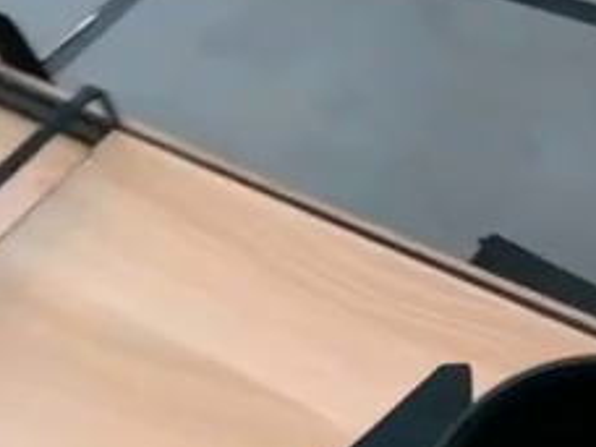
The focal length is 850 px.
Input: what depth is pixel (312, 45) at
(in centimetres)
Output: About 207.0cm.
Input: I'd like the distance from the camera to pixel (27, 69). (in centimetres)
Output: About 83.4cm.
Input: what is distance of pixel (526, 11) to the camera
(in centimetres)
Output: About 199.7cm.
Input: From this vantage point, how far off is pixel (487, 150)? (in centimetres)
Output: About 176.5cm.
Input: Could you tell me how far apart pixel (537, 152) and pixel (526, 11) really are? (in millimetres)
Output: About 451mm.
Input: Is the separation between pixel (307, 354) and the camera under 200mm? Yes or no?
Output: No.
